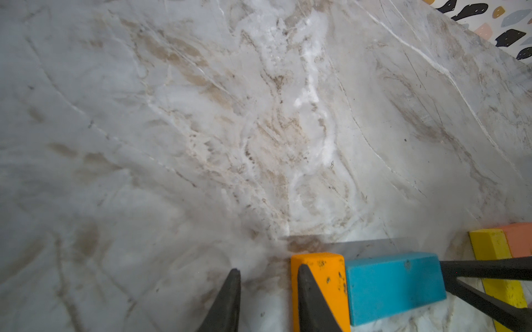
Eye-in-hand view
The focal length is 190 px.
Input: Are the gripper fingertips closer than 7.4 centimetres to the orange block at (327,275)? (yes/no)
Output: yes
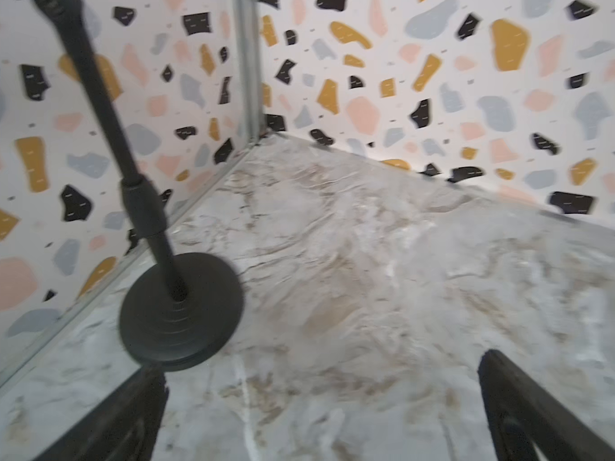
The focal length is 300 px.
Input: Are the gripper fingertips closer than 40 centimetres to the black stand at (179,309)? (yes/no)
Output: yes
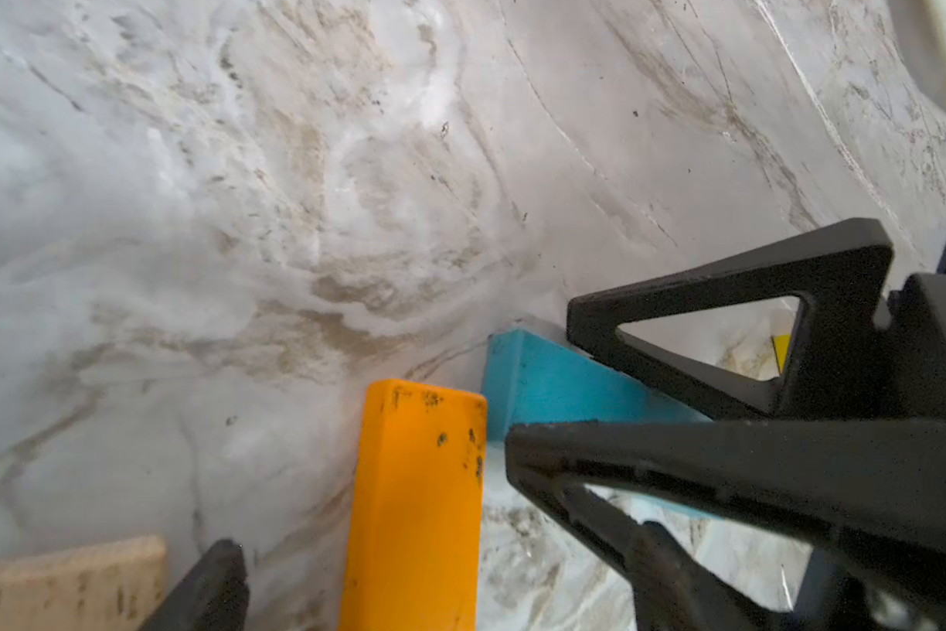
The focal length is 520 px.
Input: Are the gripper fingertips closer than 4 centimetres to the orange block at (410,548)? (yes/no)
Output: yes
